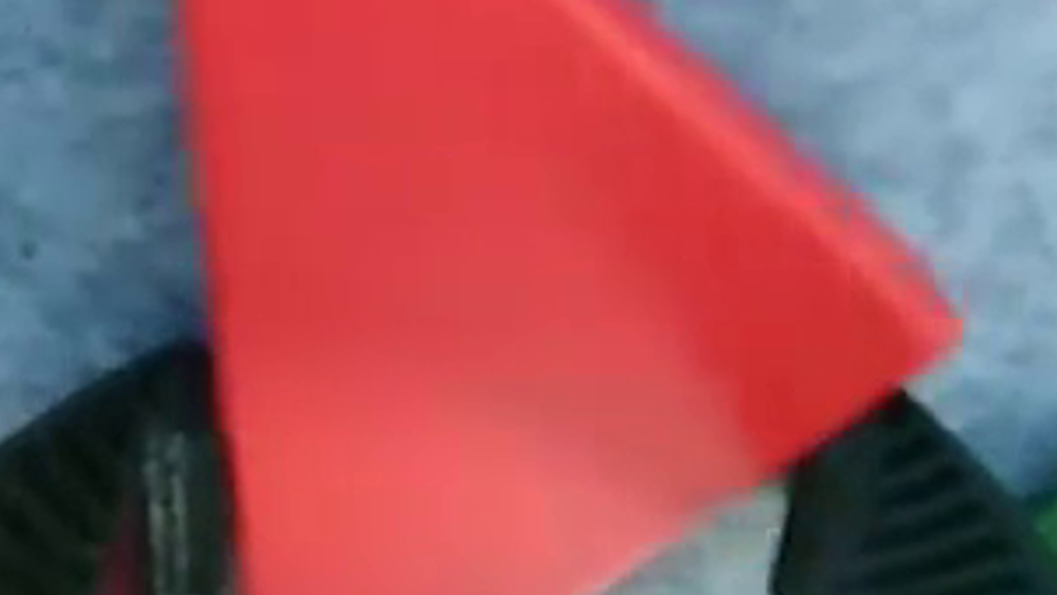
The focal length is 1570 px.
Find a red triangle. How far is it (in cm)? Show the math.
Position in the image: (544, 302)
Edges: (200, 202), (785, 142)
Size in pixels = √((785 − 200)² + (202 − 142)²) = 588 px
Real size ≈ 3.6 cm
Depth = focal length × real size / size in pixels = 1570 × 3.6 / 588 = 9.6 cm
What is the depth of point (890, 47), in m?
0.10
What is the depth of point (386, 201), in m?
0.10
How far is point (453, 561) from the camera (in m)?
0.11
